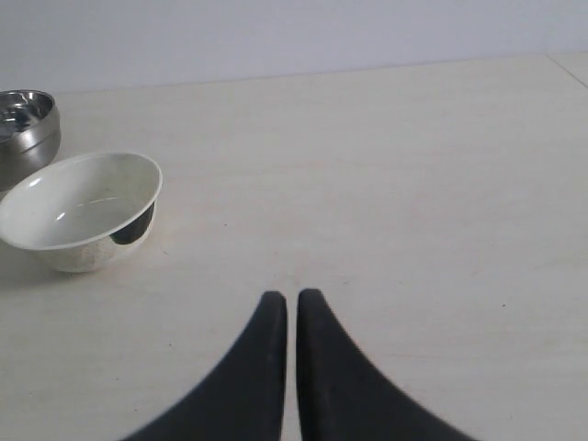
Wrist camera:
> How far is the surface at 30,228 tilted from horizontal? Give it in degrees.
76
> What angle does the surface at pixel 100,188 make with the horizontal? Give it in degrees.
74
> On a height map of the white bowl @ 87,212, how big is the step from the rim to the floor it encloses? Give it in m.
0.048
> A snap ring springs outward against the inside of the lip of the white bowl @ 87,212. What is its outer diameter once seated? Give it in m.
0.111
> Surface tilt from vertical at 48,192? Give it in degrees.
12
